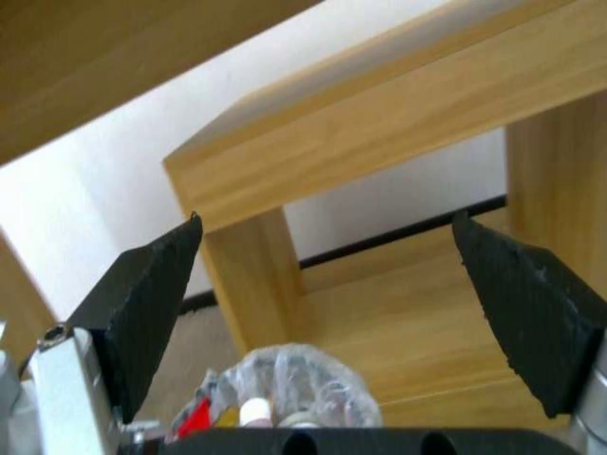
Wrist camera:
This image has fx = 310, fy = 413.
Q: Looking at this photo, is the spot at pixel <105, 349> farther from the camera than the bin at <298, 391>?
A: no
